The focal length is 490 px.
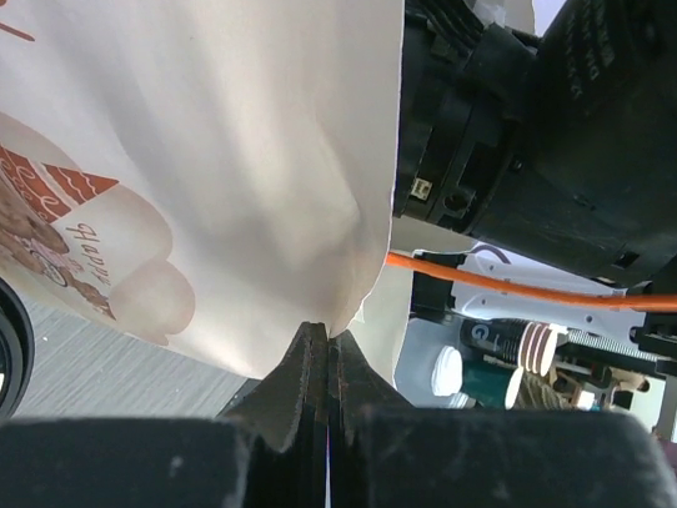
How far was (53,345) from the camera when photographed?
12.48 inches

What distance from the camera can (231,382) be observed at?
0.46 m

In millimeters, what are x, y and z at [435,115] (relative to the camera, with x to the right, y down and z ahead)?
(24, -34, 122)

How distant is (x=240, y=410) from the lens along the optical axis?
0.265 feet

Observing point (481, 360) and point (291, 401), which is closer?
point (291, 401)

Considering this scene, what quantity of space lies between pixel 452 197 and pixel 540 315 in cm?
34.7

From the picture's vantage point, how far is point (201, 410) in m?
0.43

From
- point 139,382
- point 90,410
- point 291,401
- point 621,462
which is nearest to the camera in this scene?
point 621,462

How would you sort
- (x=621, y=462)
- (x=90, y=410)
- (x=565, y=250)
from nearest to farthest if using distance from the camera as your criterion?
(x=621, y=462) < (x=565, y=250) < (x=90, y=410)

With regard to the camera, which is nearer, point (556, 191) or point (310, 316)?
point (556, 191)

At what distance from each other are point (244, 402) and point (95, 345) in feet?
0.99

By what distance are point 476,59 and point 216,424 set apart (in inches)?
4.45

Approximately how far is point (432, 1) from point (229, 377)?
39.9 cm

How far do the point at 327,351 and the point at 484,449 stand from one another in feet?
0.28

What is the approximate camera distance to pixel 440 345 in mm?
893

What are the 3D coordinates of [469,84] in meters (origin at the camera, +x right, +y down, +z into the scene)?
(0.032, -0.041, 0.121)

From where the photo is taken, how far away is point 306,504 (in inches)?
2.33

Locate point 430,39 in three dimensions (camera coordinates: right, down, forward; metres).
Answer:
(0.023, -0.053, 0.122)

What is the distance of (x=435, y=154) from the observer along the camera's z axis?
127 millimetres

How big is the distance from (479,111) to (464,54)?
1.6cm

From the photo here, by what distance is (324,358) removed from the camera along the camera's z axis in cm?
11.1

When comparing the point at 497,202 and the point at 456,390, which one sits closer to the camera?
the point at 497,202

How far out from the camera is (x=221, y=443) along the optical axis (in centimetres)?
3.3
